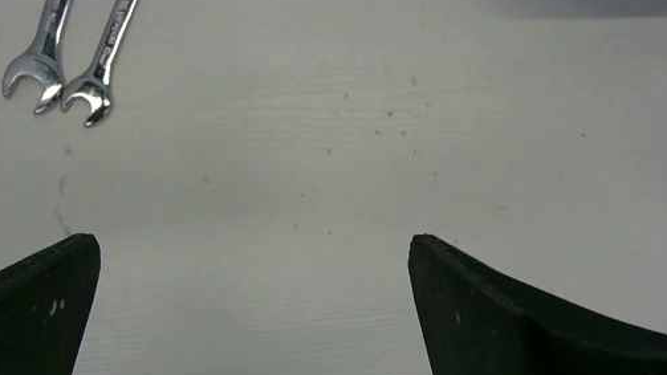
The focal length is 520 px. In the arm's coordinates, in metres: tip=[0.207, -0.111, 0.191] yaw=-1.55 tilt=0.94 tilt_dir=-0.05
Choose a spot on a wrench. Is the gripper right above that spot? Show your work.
Wrench: at (90, 88)
Where the gripper would land: (240, 229)
Gap right in the image ≈ -0.097 m
Gap up in the image ≈ 0.093 m
Image right, in the arm's axes = (cos(yaw), sin(yaw)) = (cos(-1.55), sin(-1.55)) = (0.021, -1.000)
Image up, in the arm's axes = (-sin(yaw), cos(yaw)) = (1.000, 0.021)
Move = gap right × image right + gap up × image up = -0.097 × (0.021, -1.000) + 0.093 × (1.000, 0.021) = (0.091, 0.099) m
New position = tip + move = (0.207, -0.111) + (0.091, 0.099) = (0.298, -0.012) m
Length of the move = √(0.091² + 0.099²) = 0.134 m
Lined up (within 0.02 m)? 0.134 ≥ 0.02, so no
